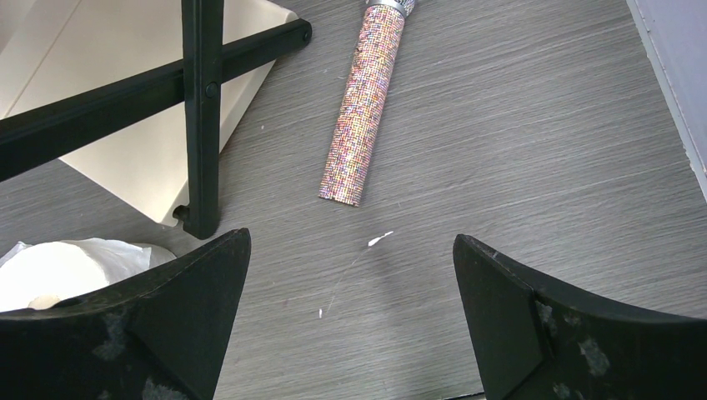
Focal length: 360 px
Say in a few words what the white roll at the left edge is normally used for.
Wiping or cleaning up
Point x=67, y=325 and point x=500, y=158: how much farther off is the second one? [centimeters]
27.8
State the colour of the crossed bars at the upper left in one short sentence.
The crossed bars are black.
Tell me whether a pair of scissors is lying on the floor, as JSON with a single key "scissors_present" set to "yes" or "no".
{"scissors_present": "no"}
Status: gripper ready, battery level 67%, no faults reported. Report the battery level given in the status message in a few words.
67% battery
